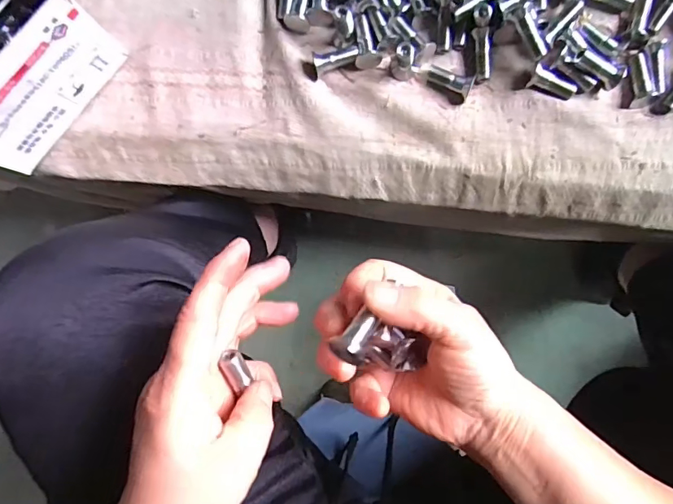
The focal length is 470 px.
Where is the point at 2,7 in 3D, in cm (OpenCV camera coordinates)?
(-23.2, -16.9, 37.4)

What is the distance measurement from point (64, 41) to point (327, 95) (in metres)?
0.18

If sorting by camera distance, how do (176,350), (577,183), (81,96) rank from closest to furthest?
1. (176,350)
2. (577,183)
3. (81,96)

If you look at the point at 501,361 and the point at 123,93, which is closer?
the point at 501,361

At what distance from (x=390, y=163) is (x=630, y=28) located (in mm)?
193

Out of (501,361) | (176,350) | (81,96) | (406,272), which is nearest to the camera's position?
(176,350)

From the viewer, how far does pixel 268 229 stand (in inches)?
22.65

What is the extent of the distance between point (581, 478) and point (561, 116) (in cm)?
25.2

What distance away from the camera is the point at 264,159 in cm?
38.5

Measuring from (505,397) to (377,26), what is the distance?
282 millimetres

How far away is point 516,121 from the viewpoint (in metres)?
0.36

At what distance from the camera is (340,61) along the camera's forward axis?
375 millimetres

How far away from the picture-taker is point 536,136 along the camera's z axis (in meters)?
0.35

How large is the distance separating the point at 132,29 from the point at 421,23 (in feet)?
0.74

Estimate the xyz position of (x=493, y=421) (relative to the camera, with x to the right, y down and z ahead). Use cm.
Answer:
(8.2, 8.9, 23.4)

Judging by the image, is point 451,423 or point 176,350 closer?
point 176,350

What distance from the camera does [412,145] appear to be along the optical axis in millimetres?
365

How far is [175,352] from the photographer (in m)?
0.21

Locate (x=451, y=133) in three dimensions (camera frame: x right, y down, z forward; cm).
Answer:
(8.7, -8.7, 35.7)

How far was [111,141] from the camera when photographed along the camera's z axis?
1.313 feet

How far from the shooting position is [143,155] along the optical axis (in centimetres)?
40.1

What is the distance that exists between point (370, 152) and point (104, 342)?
0.22 m

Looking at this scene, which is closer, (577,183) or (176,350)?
(176,350)
